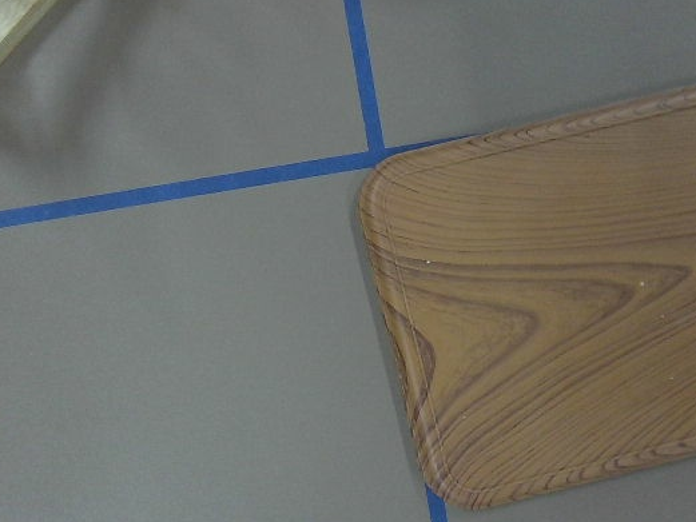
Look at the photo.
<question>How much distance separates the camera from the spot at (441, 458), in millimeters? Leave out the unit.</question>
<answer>366</answer>
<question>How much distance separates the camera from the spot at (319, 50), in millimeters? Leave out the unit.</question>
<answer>383</answer>
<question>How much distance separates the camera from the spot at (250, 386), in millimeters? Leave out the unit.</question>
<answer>371</answer>
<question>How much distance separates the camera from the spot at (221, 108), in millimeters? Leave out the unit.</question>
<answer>378</answer>
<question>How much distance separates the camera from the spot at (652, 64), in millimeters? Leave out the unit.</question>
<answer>393</answer>
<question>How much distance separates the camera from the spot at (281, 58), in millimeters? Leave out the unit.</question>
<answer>381</answer>
